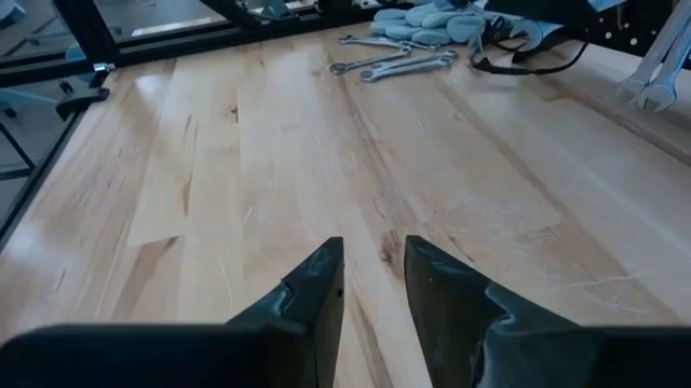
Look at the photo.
1. What's the along-axis gap between the gripper tips and the silver wrench @ (x=449, y=54)?
A. 0.180 m
B. 0.086 m
C. 0.379 m
C
2. Lateral offset, tool tip to the silver wrench @ (x=449, y=54)?
A. left: 0.122 m
B. right: 0.122 m
B
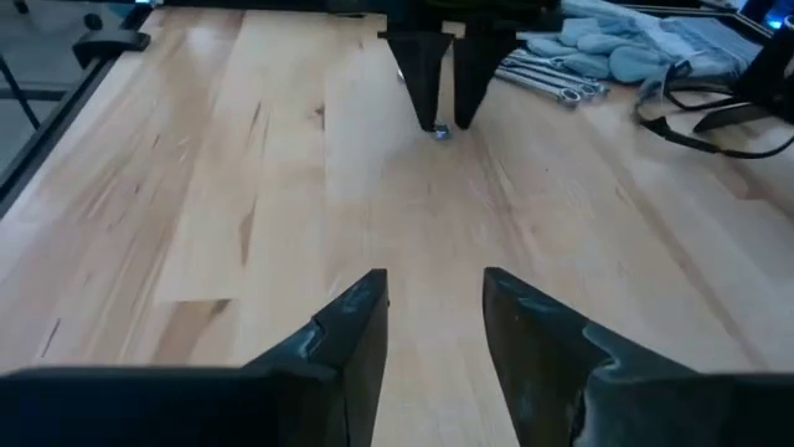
3. What's the along-axis gap between the gripper tips and the wrench @ (x=568, y=98)?
A. 0.948 m
B. 0.528 m
C. 0.294 m
C
4. Lateral offset, tool tip to the wrench @ (x=568, y=98)?
A. left: 0.150 m
B. right: 0.150 m
B
